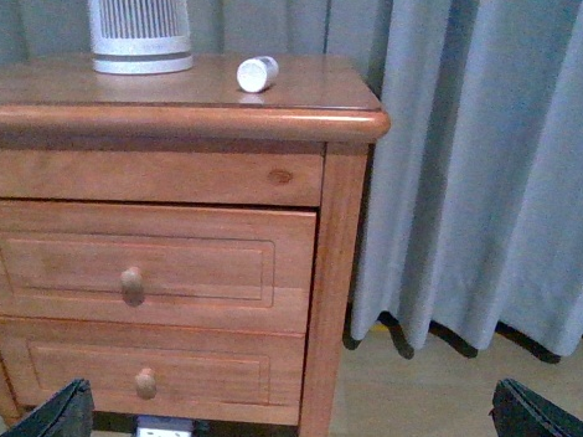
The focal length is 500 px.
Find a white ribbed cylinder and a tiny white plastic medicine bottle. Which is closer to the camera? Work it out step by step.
White ribbed cylinder: pixel (140, 27), depth ≈ 56.5 cm
Tiny white plastic medicine bottle: pixel (256, 73), depth ≈ 46.1 cm
Compare the depths: 46.1 < 56.5
Closer to the camera: tiny white plastic medicine bottle
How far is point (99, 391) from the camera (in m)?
0.635
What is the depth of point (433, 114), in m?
0.738
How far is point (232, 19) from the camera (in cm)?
71.5
